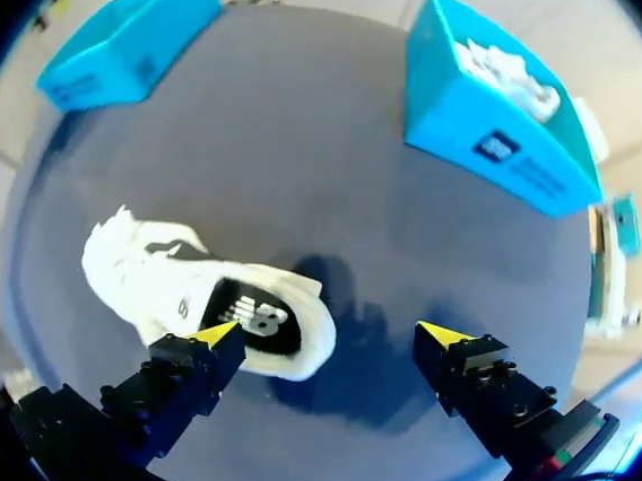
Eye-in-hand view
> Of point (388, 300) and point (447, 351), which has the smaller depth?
Point (447, 351)
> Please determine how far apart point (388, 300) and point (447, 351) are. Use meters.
0.177 meters
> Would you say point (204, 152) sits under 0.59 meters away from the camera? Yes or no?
Yes
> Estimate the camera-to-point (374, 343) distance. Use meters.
0.242 meters
